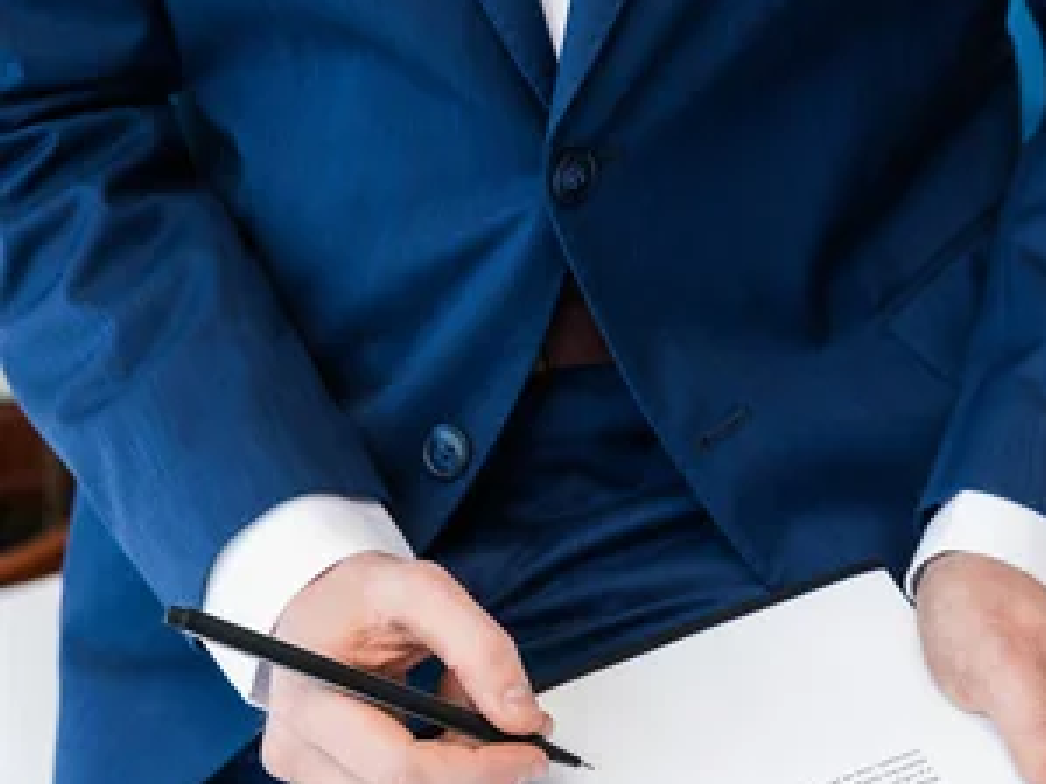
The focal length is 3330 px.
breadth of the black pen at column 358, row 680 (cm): 1
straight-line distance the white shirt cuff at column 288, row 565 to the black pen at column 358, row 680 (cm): 15
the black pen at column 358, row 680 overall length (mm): 146
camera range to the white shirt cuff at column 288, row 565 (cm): 121
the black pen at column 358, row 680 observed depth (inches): 42
